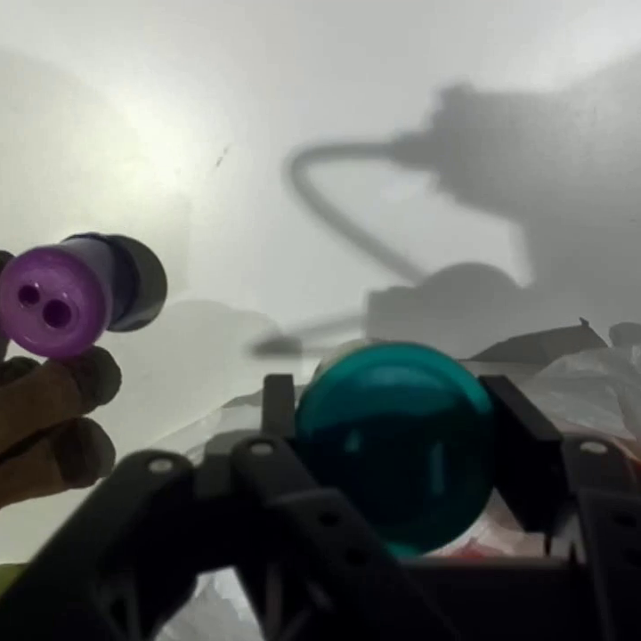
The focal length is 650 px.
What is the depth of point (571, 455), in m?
0.123
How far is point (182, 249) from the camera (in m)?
0.309
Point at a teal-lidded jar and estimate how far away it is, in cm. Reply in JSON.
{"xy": [394, 406], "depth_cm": 15.1}
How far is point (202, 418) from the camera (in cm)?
32.9
